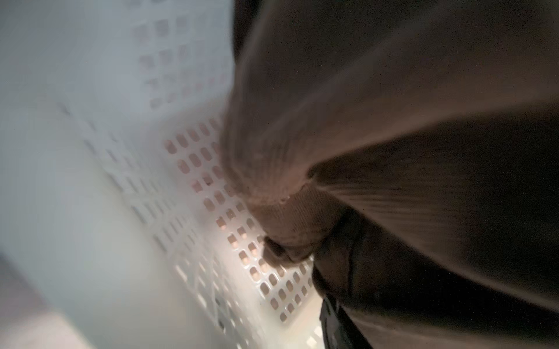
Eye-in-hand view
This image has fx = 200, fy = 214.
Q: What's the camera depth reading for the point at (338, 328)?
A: Roughly 70 millimeters.
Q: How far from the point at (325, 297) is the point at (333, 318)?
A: Around 13 millimeters.
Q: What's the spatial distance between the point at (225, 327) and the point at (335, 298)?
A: Approximately 68 millimeters.
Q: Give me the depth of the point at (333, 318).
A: I'd say 76 millimeters.
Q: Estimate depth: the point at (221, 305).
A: Its depth is about 119 millimeters.
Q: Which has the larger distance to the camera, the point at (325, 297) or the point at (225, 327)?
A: Looks like the point at (225, 327).
